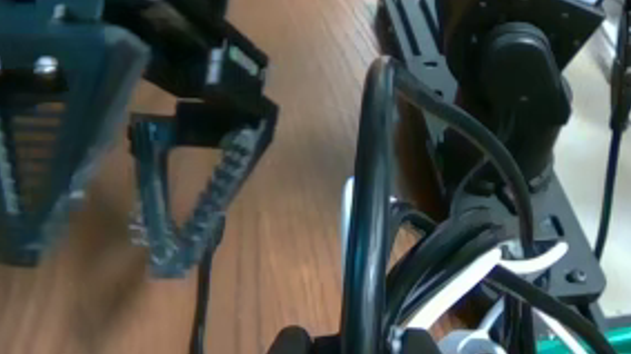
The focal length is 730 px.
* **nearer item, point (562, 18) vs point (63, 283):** Point (562, 18).
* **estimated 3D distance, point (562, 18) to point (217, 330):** 0.228 metres.
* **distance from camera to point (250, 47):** 0.302 metres.
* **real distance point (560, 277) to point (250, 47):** 0.205 metres.
